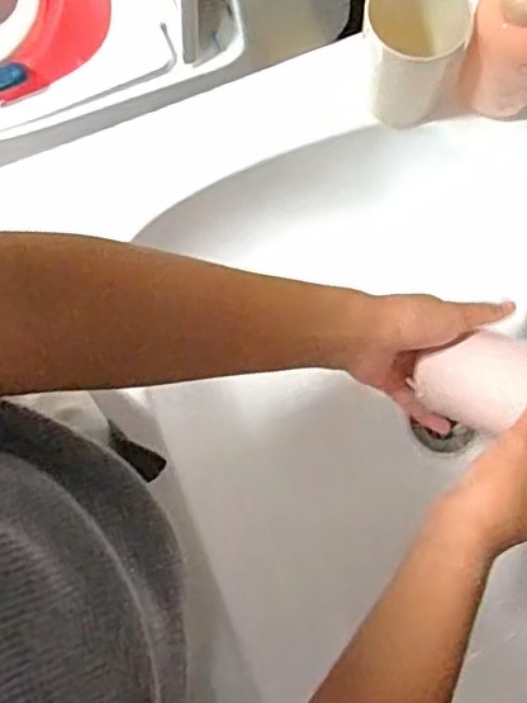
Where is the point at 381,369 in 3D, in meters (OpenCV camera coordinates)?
(0.080, 0.011, 0.494)

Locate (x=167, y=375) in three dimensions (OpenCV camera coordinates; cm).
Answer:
(-5.1, 1.1, 40.6)

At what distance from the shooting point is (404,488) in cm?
62.4

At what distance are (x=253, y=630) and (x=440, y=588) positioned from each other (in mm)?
254

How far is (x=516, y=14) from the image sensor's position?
420 mm

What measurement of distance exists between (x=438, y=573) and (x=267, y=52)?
29.18 inches

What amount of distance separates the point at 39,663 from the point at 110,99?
797 millimetres

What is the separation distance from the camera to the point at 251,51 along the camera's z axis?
3.031 ft

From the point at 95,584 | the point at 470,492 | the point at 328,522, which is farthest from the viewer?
the point at 328,522

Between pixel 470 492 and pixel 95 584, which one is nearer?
pixel 95 584

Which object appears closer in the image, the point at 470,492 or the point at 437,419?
the point at 470,492

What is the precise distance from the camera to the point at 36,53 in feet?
3.064

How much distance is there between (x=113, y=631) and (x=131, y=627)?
0.015 metres

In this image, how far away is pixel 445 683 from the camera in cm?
37.2

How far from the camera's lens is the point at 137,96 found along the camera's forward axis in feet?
3.128

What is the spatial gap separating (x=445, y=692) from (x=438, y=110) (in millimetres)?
380

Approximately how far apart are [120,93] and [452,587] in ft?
2.547

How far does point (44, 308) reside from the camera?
0.335 meters

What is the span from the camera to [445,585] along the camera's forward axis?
394 millimetres

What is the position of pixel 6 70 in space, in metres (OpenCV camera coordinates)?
(-0.319, -0.351, 0.890)

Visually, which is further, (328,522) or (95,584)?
(328,522)

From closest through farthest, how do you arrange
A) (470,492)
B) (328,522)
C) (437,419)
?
(470,492) → (437,419) → (328,522)

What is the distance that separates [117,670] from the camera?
34.0 centimetres
